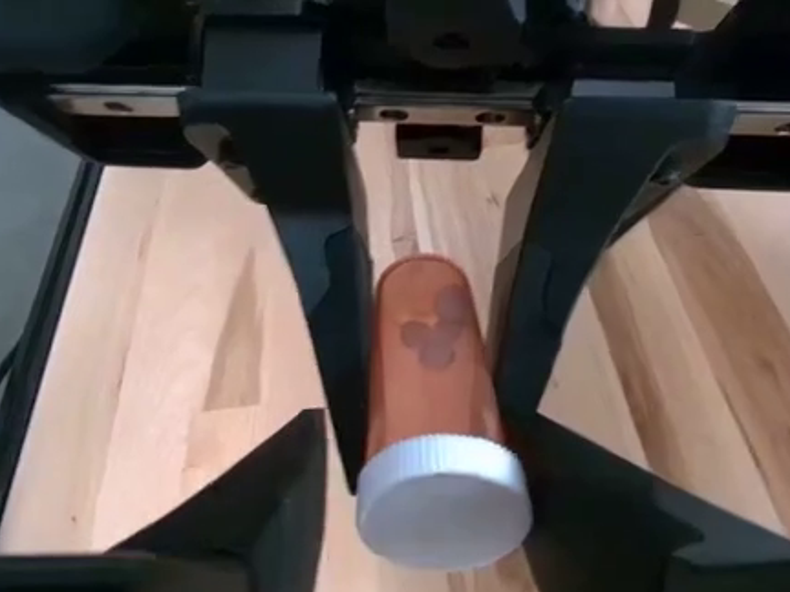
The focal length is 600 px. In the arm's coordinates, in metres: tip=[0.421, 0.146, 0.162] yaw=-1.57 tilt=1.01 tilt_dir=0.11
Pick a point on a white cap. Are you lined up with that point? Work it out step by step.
White cap: pixel (443, 503)
Spot straight below the gripper: (426, 431)
Error right in the image: about 0.003 m
Error up in the image: about -0.019 m
Image right, in the arm's axes = (cos(yaw), sin(yaw)) = (cos(-1.57), sin(-1.57)) = (0.001, -1.000)
Image up, in the arm's axes = (-sin(yaw), cos(yaw)) = (1.000, 0.001)
Move = error right * image right + error up * image up = 0.003 * (0.001, -1.000) + (-0.019) * (1.000, 0.001) = (-0.019, -0.003) m
Target = tip + move = (0.421, 0.146) + (-0.019, -0.003) = (0.402, 0.143) m
Distance to move = sqrt((-0.019)^2 + (-0.003)^2) = 0.019 m
Lined up (within 0.02 m)? 0.019 < 0.02, so yes
